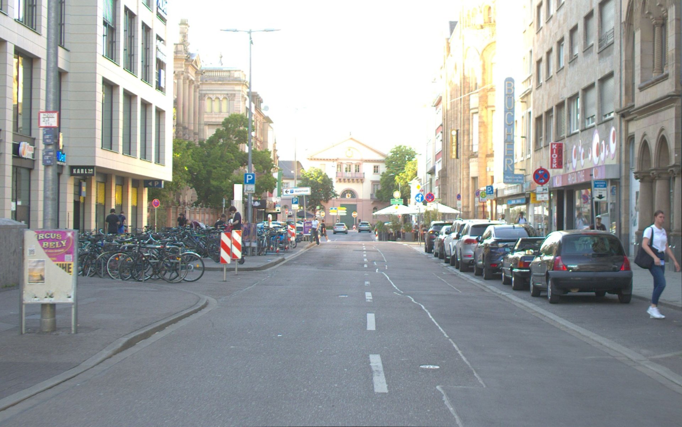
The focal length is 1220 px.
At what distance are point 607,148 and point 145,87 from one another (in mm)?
27995

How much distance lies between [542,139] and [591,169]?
17.0 m

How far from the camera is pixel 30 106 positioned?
4949 centimetres

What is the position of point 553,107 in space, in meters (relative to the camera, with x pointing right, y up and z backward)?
(10.90, 5.11, -61.73)

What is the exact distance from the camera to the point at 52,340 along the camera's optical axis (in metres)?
14.9

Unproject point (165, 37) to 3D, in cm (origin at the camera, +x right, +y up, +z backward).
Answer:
(-1019, 1004, -7162)

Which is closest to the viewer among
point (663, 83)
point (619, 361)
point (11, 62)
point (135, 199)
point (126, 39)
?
point (619, 361)

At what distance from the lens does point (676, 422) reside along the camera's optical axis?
10.3 metres

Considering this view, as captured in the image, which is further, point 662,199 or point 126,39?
point 126,39

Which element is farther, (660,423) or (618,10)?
(618,10)

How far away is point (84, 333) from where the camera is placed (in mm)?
14779

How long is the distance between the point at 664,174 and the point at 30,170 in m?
25.8

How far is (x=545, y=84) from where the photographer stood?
65019 millimetres

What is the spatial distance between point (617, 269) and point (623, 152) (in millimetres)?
22331

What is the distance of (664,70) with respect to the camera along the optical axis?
38.1 m

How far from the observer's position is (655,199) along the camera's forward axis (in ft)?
126

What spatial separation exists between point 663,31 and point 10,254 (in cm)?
2305

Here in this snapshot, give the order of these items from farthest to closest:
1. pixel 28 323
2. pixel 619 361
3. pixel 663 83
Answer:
pixel 663 83
pixel 28 323
pixel 619 361

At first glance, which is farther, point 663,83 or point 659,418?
point 663,83

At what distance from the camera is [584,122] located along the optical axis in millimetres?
54101

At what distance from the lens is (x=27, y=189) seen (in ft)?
162

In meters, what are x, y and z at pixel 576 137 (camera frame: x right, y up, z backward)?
(10.62, 3.15, -54.31)

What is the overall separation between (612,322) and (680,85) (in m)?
15.4
